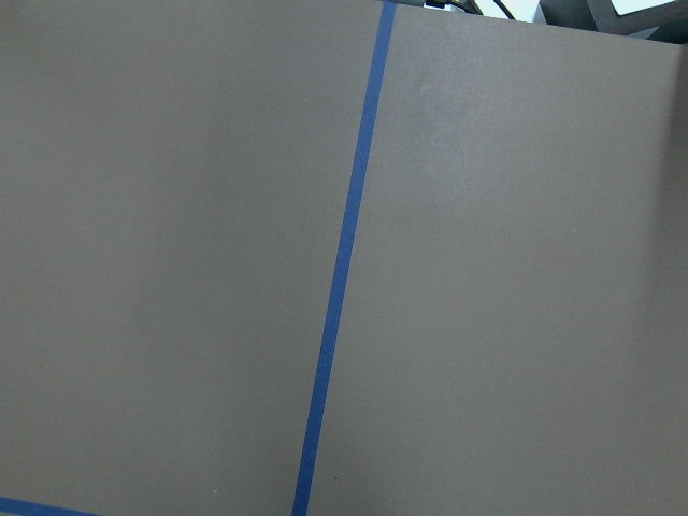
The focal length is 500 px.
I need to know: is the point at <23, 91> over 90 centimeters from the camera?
no
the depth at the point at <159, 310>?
35.3 centimeters
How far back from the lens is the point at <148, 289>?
35.4 centimeters
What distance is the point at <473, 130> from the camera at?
36.2 centimeters
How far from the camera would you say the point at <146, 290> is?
35.4 centimeters
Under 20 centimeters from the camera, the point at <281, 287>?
no
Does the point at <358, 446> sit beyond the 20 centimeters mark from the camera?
yes
